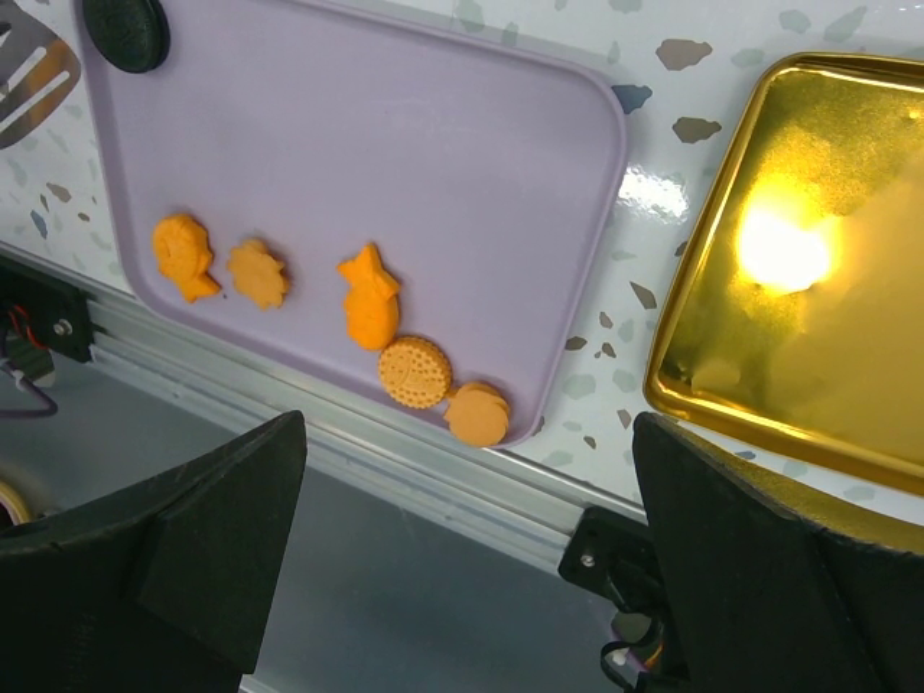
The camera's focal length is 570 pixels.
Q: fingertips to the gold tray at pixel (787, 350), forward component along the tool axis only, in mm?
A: 96
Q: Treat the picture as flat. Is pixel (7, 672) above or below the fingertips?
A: below
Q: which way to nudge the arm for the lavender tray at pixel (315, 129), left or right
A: left
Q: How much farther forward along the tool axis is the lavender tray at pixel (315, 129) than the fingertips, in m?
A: 0.203
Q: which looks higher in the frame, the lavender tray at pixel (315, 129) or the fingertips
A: the lavender tray at pixel (315, 129)
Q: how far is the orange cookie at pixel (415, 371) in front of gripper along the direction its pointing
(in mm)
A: 132
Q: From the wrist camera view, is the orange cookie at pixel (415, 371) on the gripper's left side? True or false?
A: true
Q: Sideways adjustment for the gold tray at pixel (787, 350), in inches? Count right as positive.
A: 6.0
